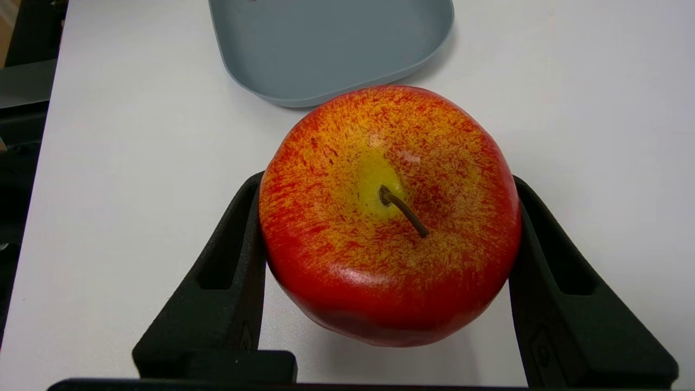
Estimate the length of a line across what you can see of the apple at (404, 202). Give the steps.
Real size ≈ 7.1 cm
Endpoints: (297, 305), (483, 129)
Size in the image = √((483 - 297)² + (305 - 129)²) = 256 px
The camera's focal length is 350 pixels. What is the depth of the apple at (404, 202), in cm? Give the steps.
Distance = focal length × real size / size in the image = 350 × 7.1 / 256 = 9.7 cm
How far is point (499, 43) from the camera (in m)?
0.25
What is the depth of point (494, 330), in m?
0.17
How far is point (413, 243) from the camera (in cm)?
8.6
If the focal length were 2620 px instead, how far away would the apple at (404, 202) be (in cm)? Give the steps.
Distance = focal length × real size / size in the image = 2620 × 7.1 / 256 = 72.7 cm
